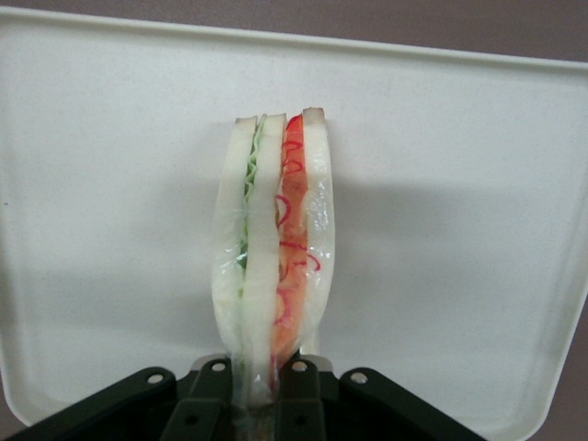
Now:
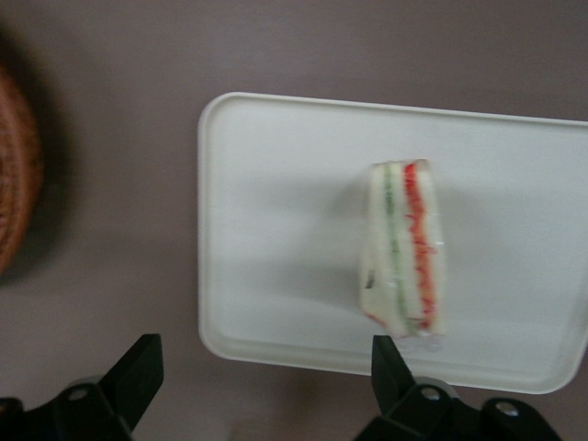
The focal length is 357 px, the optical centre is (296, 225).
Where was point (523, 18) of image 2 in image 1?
out of view
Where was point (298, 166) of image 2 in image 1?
[130, 137]
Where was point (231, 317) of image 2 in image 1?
[60, 371]
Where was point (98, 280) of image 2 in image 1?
out of view
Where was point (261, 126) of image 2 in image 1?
[62, 72]
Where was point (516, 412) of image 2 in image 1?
on the gripper
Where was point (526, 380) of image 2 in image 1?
[485, 430]
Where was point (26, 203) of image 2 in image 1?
out of view
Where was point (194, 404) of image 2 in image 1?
out of view
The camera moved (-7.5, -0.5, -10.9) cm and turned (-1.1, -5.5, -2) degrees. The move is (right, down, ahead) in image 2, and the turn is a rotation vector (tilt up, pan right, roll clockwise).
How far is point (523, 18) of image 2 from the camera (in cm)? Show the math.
Same point in image 1: out of view, so can't triangulate
Depth ≈ 27.6 cm
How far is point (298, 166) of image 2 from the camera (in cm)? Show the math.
Same point in image 1: (130, 137)
Lens distortion: small
Corrected for the turn = (130, 137) rotated by (1.1, 5.5, 2) degrees = (172, 128)
Disparity in x = 172 − 298 = -126 px
Pixels from centre = 172 − 296 = -124 px
Depth = (focal length × move right − pixels from centre × move ahead) / disparity = (357 × (-7.5) − (-124) × (-10.9)) / (-126) = (-2677.5 − 1351.6) / (-126) = -4029.1 / (-126) = 32.0 cm
